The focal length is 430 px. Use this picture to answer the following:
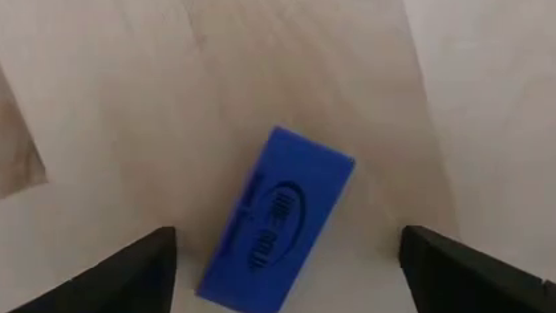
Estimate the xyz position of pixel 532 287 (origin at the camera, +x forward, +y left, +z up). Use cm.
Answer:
(7.4, -4.3, -2.2)

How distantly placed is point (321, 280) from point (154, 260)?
4.8 cm

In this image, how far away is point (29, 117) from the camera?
0.10m

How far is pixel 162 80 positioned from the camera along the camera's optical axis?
0.10 m

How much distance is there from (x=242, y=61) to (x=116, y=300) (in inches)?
2.34

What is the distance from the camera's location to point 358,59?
0.334 ft

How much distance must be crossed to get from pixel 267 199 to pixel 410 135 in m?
0.04

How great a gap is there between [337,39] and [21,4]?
74 mm

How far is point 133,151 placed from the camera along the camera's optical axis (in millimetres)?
105

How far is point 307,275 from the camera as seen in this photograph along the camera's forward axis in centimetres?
11.3

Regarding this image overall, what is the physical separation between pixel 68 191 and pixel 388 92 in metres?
0.08

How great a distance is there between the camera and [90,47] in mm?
99

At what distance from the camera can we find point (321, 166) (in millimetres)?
101

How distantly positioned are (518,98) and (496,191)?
0.075ft

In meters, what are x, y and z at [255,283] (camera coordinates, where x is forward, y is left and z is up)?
(0.107, 0.006, -0.032)

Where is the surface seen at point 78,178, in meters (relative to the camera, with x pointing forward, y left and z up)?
(0.106, 0.051, -0.006)

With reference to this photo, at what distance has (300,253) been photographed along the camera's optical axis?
0.345 ft

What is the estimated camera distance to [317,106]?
0.341 feet
